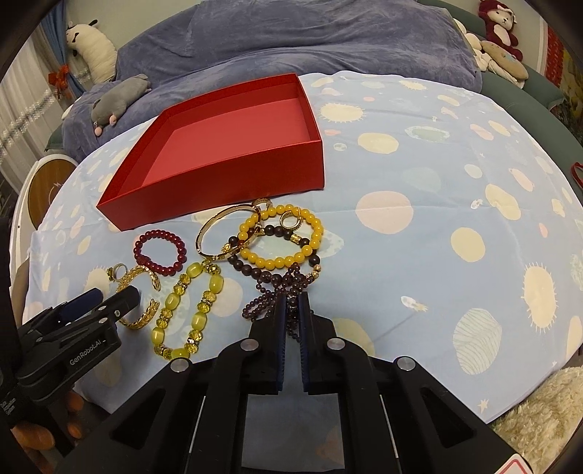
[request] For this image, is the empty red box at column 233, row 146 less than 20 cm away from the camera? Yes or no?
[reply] no
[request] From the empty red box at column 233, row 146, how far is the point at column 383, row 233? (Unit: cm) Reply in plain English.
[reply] About 21.1 cm.
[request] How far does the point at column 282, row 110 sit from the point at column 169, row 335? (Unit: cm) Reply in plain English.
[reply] Around 32.5 cm, point to point.
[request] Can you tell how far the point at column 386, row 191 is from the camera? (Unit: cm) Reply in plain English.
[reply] About 18.5 cm.
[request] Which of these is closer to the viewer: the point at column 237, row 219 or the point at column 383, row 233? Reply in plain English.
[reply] It's the point at column 383, row 233.
